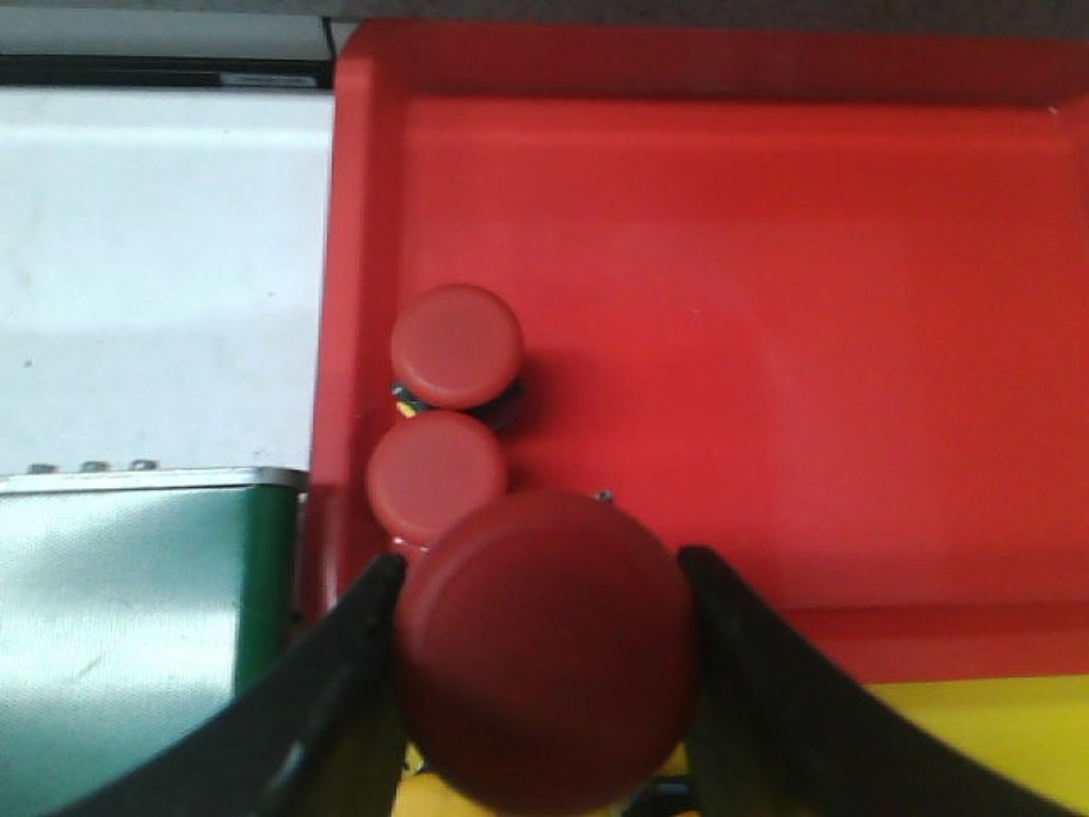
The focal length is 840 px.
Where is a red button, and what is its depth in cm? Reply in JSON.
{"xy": [547, 617], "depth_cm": 9.4}
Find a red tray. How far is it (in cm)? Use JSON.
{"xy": [788, 259], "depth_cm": 34.2}
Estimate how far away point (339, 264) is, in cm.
29.8
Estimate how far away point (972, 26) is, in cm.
31.4
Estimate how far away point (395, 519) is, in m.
0.227
